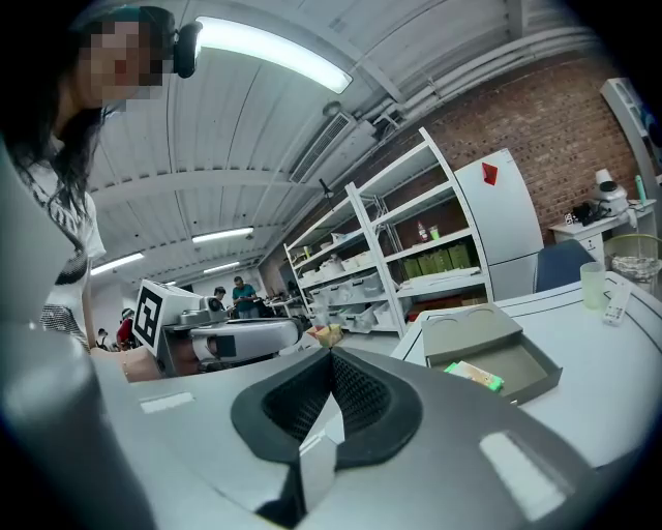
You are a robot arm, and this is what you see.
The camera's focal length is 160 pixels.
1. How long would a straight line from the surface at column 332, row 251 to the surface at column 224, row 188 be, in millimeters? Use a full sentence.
Measured point to point, the surface at column 332, row 251 and the surface at column 224, row 188 are 2001 mm apart.
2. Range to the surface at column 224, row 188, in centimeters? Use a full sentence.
From the lens, the surface at column 224, row 188 is about 201.5 cm away.
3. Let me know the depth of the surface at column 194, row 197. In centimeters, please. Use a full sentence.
The camera sees the surface at column 194, row 197 at a depth of 181.4 cm.
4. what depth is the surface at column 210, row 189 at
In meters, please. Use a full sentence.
Measured from the camera, the surface at column 210, row 189 is 1.869 m away.
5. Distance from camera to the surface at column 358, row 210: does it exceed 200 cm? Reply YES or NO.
NO.
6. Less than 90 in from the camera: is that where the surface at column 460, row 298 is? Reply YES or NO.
YES.
